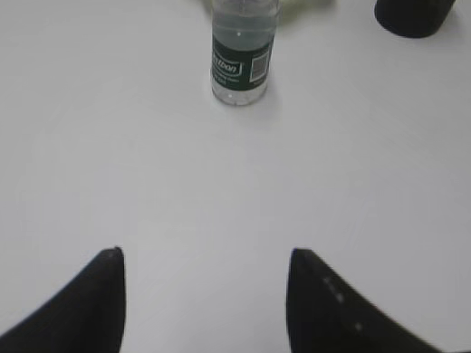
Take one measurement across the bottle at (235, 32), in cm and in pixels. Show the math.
Physical size ≈ 5.5 cm
Edges: (211, 32), (274, 33)
Size in pixels = sqrt((274 - 211)^2 + (33 - 32)^2) = 63 px
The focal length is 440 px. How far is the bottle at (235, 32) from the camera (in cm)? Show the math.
Depth = focal length * physical size / size in pixels = 440 * 5.5 / 63 = 38.4 cm
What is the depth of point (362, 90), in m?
0.471
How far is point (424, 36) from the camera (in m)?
0.513
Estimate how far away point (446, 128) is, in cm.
44.3
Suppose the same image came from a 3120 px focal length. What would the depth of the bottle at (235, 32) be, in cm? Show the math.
Depth = focal length * physical size / size in pixels = 3120 * 5.5 / 63 = 272.4 cm
